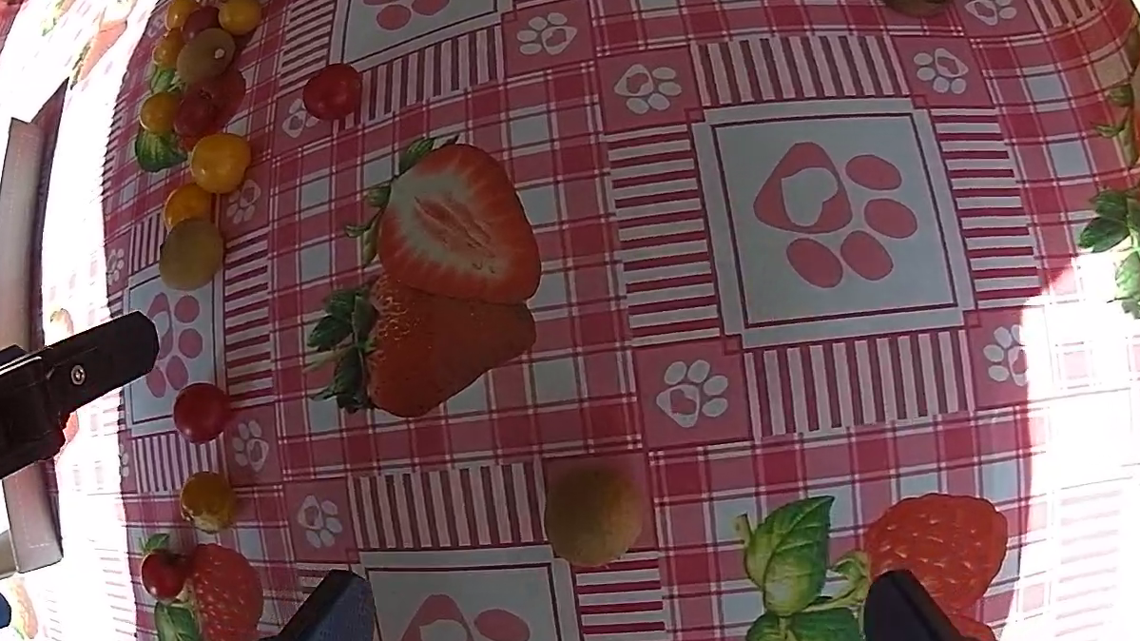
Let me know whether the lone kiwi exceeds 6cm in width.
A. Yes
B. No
B
